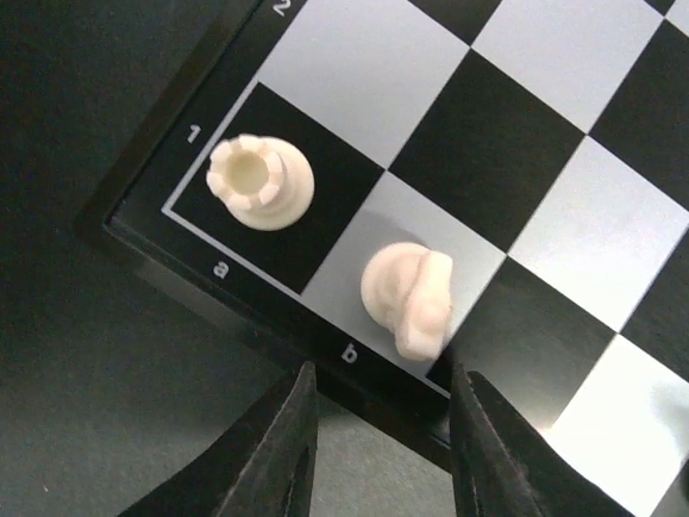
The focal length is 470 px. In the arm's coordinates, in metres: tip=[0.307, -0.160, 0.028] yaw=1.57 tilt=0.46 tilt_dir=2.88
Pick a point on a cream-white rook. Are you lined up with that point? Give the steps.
Cream-white rook: pixel (260, 176)
Where the gripper would land: (384, 389)
Gap right in the image ≈ -0.022 m
Gap up in the image ≈ 0.042 m
Image right, in the arm's axes = (cos(yaw), sin(yaw)) = (cos(1.57), sin(1.57)) = (0.001, 1.000)
Image up, in the arm's axes = (-sin(yaw), cos(yaw)) = (-1.000, 0.001)
Move = gap right × image right + gap up × image up = -0.022 × (0.001, 1.000) + 0.042 × (-1.000, 0.001) = (-0.042, -0.022) m
Goal = tip + move = (0.307, -0.160) + (-0.042, -0.022) = (0.265, -0.182) m
Distance to move = √((-0.042)² + (-0.022)²) = 0.047 m
Lined up (within 0.02 m)? 0.047 ≥ 0.02, so no
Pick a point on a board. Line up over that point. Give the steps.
Board: pixel (536, 112)
Where the gripper would land: (384, 389)
Gap right in the image ≈ 0.032 m
Gap up in the image ≈ 0.059 m
Image right, in the arm's axes = (cos(yaw), sin(yaw)) = (cos(1.57), sin(1.57)) = (0.001, 1.000)
Image up, in the arm's axes = (-sin(yaw), cos(yaw)) = (-1.000, 0.001)
Move = gap right × image right + gap up × image up = 0.032 × (0.001, 1.000) + 0.059 × (-1.000, 0.001) = (-0.059, 0.032) m
Goal = tip + move = (0.307, -0.160) + (-0.059, 0.032) = (0.248, -0.128) m
Distance to move = √((-0.059)² + 0.032²) = 0.067 m
Lined up already (within 0.02 m)? 0.067 ≥ 0.02, so no
